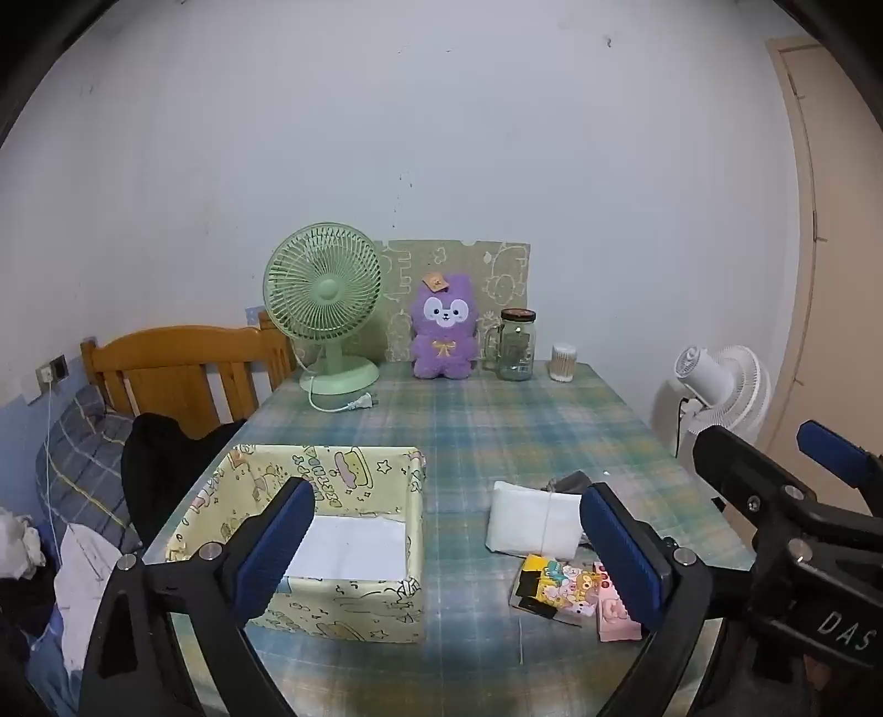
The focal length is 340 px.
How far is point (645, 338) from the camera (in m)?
0.79
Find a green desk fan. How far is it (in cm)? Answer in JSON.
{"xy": [323, 274], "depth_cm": 51.4}
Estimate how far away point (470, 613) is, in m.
0.24
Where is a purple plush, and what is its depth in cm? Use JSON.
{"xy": [442, 347], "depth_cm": 67.5}
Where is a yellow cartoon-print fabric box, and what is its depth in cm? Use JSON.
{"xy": [354, 481], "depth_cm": 31.4}
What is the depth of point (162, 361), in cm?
74.2
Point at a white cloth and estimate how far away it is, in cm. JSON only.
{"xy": [528, 521], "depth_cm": 29.0}
